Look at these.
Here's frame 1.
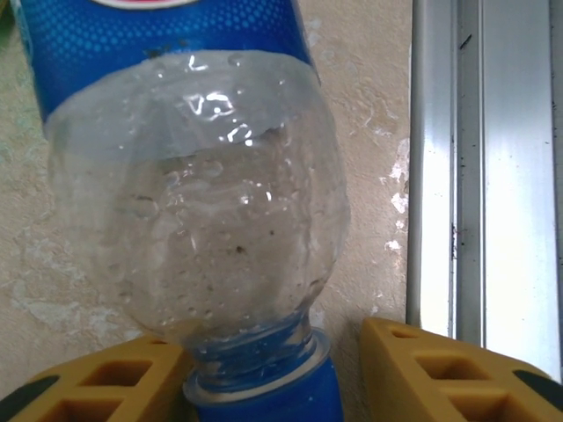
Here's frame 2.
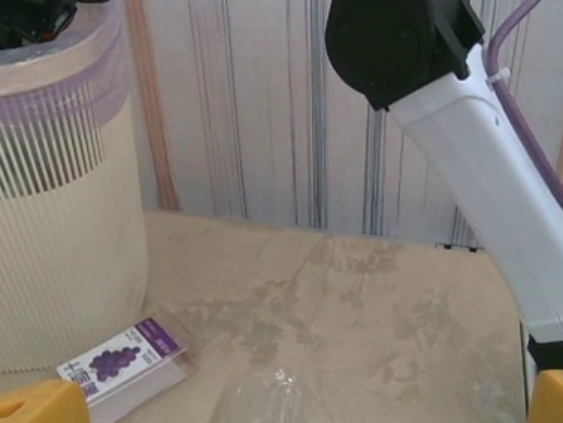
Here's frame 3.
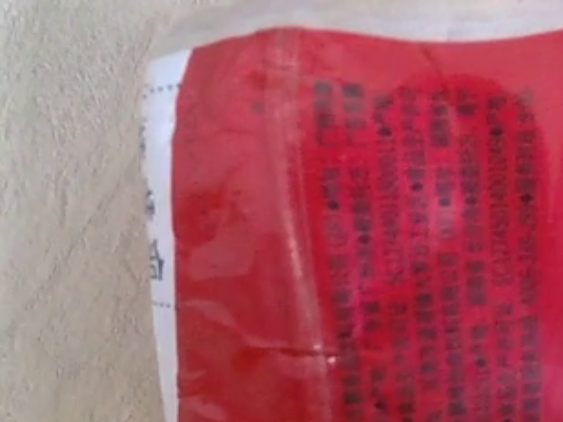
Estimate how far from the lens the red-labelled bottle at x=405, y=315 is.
approximately 0.065m
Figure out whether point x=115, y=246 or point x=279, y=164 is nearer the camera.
point x=279, y=164
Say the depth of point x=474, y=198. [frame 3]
approximately 0.066m
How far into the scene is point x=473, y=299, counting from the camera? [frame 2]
approximately 0.610m
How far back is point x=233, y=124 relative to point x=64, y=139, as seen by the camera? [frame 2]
approximately 0.311m
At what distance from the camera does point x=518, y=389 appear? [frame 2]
approximately 0.514m
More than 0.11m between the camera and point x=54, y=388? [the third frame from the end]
no
